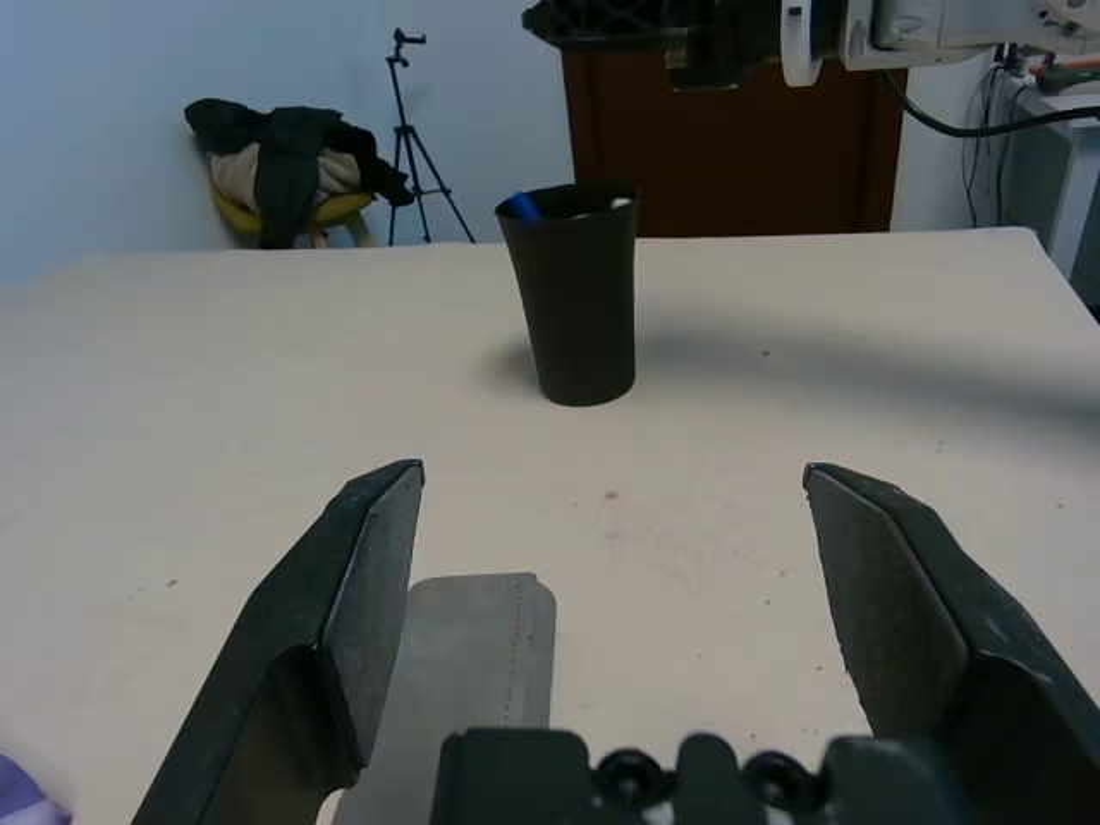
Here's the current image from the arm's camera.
Input: Wider than 0.04 meters? I mean the black cup near (571, 256). True or false?
Output: true
Input: Need depth of the black cup near (571, 256) from the camera. No need to be exact.
Output: 0.35 meters
Input: So how long's the black cup near (571, 256)? No need to be exact.
Output: 0.13 meters
